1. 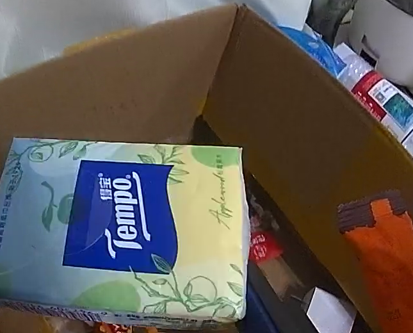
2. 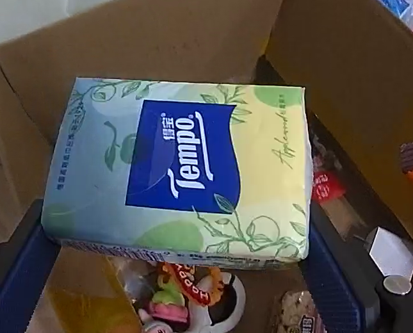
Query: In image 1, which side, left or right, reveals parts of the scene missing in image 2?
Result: right
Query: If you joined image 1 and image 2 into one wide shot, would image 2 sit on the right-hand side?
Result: no
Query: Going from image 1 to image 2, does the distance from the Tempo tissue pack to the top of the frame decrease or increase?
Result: decrease
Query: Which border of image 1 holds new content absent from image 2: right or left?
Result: right
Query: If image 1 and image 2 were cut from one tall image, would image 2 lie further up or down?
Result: down
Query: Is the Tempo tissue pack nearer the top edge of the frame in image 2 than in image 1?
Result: yes
